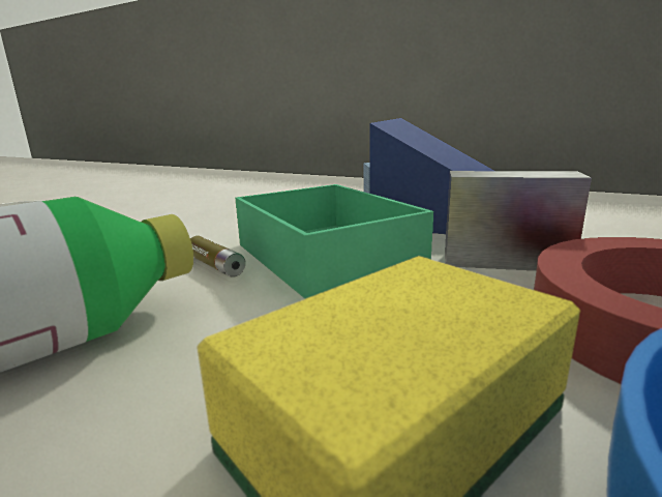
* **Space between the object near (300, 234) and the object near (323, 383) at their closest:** 5.4 cm
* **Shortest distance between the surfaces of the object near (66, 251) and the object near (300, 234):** 4.8 cm
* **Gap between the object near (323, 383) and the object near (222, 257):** 11.0 cm
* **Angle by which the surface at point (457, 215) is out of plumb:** 0°
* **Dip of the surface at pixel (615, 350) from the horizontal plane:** 90°
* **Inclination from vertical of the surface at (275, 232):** 0°
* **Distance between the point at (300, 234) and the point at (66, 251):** 9.6 cm
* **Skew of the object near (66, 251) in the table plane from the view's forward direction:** 46°
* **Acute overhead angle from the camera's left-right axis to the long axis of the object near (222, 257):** 48°
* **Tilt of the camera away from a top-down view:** 71°
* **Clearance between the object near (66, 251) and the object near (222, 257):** 2.8 cm
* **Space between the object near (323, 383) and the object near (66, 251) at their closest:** 7.0 cm
